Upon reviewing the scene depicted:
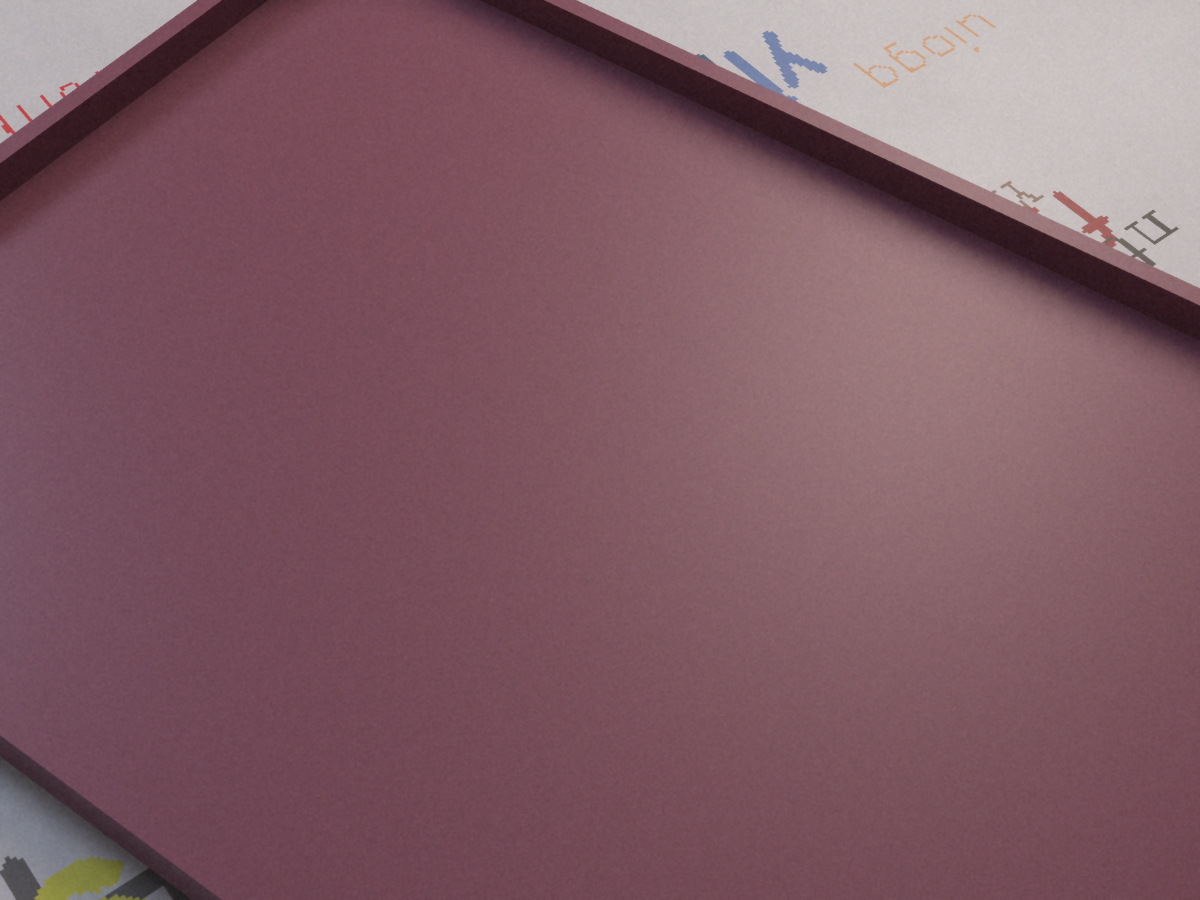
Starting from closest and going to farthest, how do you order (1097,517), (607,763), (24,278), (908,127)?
(607,763) < (1097,517) < (24,278) < (908,127)

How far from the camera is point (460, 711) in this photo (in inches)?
9.52

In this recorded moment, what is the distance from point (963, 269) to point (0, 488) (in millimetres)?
165

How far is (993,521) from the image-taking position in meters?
0.265

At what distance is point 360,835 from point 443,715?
0.021 metres

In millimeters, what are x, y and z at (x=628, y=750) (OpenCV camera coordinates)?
(4, 42, 239)

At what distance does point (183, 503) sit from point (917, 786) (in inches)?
4.67

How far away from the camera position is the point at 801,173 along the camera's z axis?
1.023 feet

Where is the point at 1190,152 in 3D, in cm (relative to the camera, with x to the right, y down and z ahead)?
(11.2, -5.7, 32.3)

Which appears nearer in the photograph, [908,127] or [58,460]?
[58,460]

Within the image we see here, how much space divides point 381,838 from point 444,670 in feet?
0.089

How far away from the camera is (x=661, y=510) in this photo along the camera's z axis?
264mm

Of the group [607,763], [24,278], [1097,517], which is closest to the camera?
[607,763]

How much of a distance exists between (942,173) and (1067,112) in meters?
0.043

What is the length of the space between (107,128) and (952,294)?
15.7 cm

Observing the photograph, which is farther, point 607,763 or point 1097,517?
point 1097,517

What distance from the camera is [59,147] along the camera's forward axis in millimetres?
308

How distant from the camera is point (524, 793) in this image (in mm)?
234

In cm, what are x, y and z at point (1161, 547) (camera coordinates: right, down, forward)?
(8.7, 1.5, 26.2)

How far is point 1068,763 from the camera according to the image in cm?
23.9

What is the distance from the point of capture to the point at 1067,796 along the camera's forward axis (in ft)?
0.775

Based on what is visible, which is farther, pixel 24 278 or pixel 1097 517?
pixel 24 278

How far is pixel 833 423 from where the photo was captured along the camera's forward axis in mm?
276
